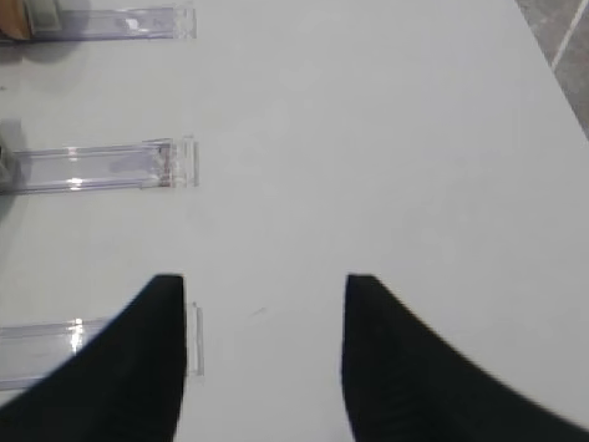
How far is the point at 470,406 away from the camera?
0.075 meters

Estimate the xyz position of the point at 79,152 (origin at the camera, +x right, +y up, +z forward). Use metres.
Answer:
(-0.146, 0.046, 0.403)

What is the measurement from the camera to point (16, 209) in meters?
0.375

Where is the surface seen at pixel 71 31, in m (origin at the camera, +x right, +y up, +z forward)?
(-0.177, 0.151, 0.471)

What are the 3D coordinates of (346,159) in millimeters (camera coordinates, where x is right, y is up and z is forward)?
(36, 42, 414)

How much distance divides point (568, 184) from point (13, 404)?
1.322 ft

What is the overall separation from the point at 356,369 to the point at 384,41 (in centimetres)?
41.7

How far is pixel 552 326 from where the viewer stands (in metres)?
0.354

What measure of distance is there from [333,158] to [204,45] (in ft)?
0.487

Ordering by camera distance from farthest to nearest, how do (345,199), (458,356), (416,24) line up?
1. (416,24)
2. (345,199)
3. (458,356)

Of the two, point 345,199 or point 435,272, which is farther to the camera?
point 345,199

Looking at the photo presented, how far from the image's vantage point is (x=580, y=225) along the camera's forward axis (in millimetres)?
393

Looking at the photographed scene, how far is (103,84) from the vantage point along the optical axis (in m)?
0.441

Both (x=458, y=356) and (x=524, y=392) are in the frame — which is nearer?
(x=458, y=356)

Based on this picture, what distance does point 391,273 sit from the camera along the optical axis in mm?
366

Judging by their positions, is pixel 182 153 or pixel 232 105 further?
pixel 232 105

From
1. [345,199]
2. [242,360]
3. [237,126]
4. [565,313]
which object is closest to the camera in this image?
[242,360]

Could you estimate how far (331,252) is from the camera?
37.2 cm

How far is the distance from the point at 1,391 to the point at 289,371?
148mm

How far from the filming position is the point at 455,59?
18.78 inches

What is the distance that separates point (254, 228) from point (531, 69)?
0.258 metres

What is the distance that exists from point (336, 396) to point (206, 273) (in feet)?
0.333

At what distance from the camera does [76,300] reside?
0.343 meters
